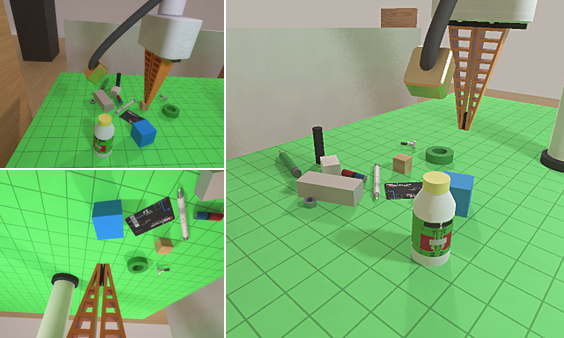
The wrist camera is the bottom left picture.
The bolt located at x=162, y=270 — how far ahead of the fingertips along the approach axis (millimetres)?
127 millimetres

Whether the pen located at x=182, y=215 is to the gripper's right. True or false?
True

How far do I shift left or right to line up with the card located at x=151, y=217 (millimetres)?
85 millimetres to the right

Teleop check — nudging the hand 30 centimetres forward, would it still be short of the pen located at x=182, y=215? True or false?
False

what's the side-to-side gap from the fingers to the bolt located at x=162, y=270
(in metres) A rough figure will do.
0.16 metres to the right

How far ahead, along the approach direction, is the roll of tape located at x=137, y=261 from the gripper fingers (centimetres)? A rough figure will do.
12 centimetres

